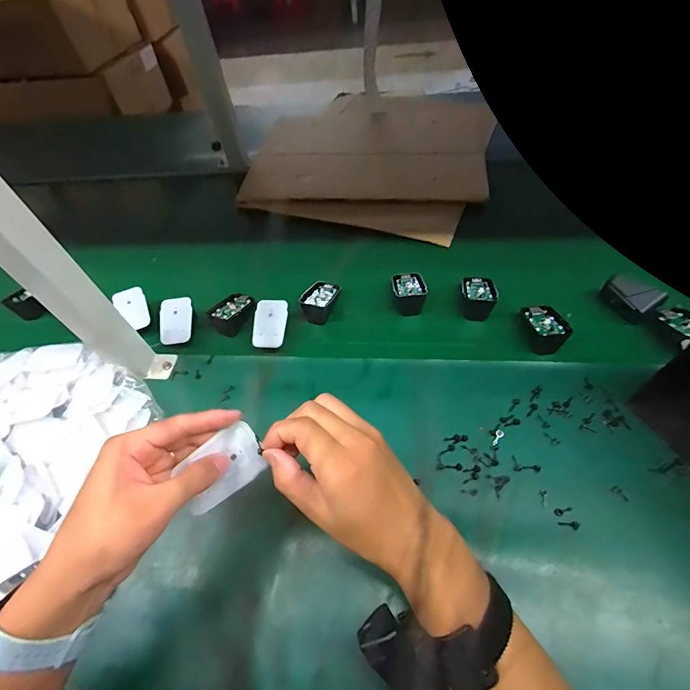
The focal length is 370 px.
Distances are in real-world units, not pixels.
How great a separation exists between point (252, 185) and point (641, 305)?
0.686 m

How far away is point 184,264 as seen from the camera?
2.216 ft

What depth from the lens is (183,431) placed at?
283 mm

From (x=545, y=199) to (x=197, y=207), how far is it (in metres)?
0.824

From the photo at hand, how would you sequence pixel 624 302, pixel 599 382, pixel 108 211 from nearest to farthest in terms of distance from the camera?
pixel 599 382 < pixel 624 302 < pixel 108 211

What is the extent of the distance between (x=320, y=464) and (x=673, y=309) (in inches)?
20.03

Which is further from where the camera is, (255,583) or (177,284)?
(177,284)

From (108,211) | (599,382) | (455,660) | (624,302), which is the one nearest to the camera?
(455,660)

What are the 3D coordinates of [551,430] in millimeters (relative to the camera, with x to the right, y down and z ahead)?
(229, 95, 408)

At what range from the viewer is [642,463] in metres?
0.381

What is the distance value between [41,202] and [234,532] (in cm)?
96.4

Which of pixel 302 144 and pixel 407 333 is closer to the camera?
pixel 407 333

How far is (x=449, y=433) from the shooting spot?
1.368 ft

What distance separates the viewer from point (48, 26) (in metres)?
1.172

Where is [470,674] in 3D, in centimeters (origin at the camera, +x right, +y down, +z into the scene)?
(8.1, 21.2, 23.7)

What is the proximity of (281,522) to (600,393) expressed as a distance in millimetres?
387

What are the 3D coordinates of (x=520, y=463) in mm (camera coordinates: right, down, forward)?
(186, 125, 390)

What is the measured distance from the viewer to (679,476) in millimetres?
371

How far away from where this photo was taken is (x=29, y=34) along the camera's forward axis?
1.206 metres

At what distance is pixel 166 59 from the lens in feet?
5.198

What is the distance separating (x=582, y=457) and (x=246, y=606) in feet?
1.211

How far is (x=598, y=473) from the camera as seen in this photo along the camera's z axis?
1.247ft

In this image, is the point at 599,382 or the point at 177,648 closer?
the point at 177,648
